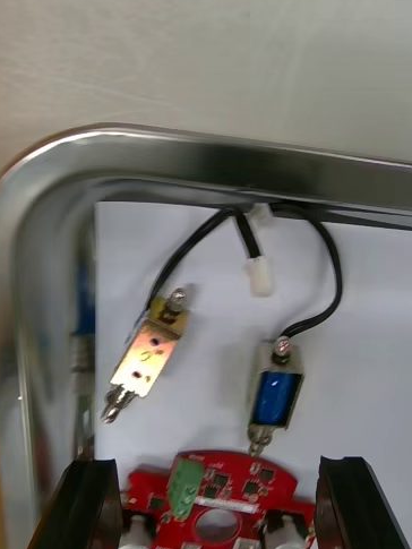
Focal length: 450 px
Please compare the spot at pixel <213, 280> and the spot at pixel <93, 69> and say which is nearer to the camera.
spot at pixel <93, 69>
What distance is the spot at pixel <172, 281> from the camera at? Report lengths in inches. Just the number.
5.9
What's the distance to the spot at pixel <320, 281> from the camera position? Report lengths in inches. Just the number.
5.9
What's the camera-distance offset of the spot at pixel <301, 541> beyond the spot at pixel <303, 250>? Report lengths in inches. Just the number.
1.4
